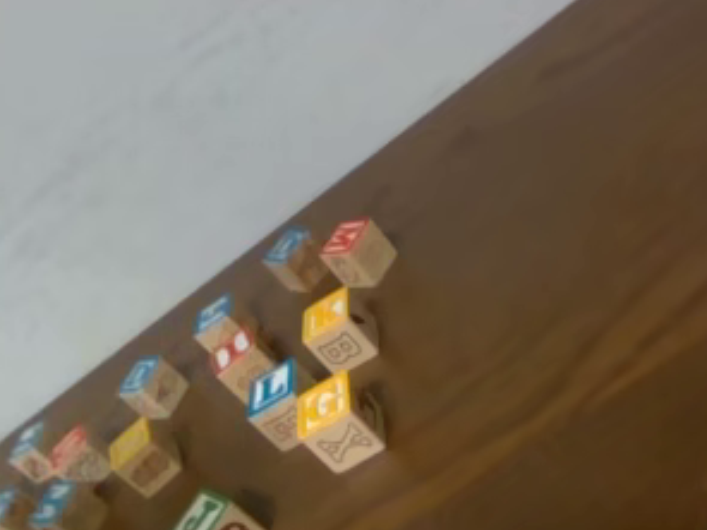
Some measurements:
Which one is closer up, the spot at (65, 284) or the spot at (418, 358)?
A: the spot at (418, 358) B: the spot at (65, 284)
A

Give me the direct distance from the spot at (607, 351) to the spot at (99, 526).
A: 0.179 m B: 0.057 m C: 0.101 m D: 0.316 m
D

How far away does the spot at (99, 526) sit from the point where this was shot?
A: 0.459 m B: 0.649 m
A

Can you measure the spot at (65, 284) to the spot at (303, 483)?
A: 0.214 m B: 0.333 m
B

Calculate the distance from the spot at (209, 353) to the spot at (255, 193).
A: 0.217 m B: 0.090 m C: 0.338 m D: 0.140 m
D

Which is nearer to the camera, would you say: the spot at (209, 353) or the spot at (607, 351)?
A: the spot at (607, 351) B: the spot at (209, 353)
A

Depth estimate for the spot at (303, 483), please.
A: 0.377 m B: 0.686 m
A

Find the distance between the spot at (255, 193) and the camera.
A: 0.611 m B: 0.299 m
A

